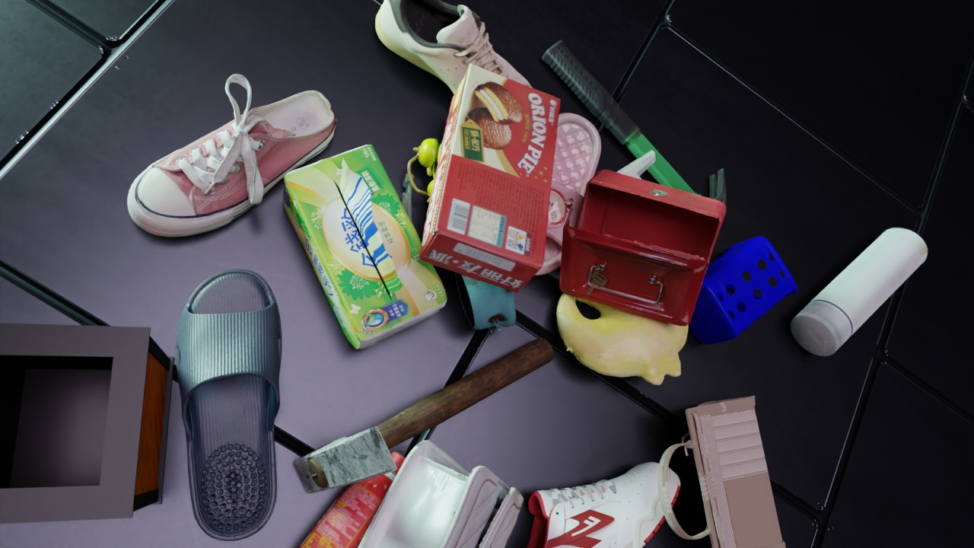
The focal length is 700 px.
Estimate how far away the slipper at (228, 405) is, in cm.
66.6
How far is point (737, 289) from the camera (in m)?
0.83
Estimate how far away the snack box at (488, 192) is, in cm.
73.8
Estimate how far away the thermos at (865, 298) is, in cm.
94.4
